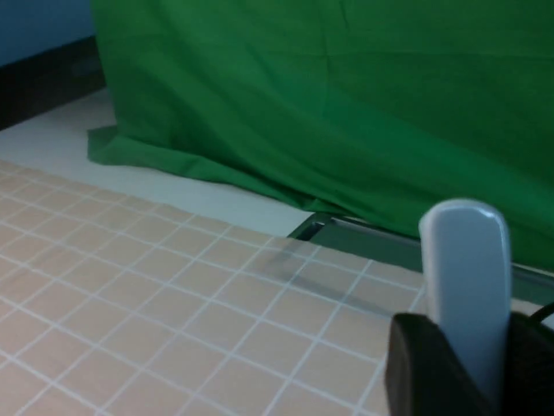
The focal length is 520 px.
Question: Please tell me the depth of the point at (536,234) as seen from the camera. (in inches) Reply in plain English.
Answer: The range from the camera to the point at (536,234) is 16.0in.

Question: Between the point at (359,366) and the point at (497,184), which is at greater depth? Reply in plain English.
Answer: Ranking the point at (359,366) and the point at (497,184) by depth, the farther comes out as the point at (497,184).

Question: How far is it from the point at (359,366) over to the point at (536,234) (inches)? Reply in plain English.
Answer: The distance from the point at (359,366) to the point at (536,234) is 6.9in.

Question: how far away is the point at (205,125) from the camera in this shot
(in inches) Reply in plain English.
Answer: By my estimate, the point at (205,125) is 23.0in from the camera.

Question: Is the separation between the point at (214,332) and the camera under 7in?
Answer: no

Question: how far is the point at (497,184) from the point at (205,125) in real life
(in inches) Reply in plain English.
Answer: The point at (497,184) lies at a distance from the point at (205,125) of about 12.4in.

